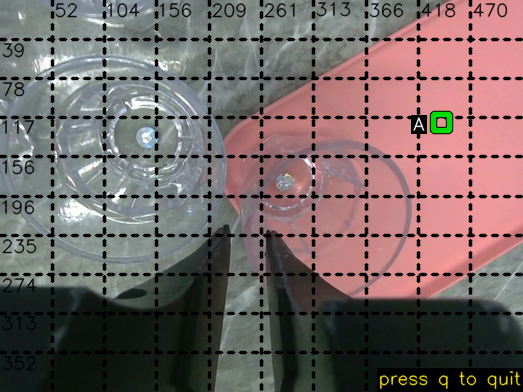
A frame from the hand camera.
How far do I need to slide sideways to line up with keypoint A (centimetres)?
right 14.4
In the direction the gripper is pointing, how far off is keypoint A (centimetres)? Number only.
12.1
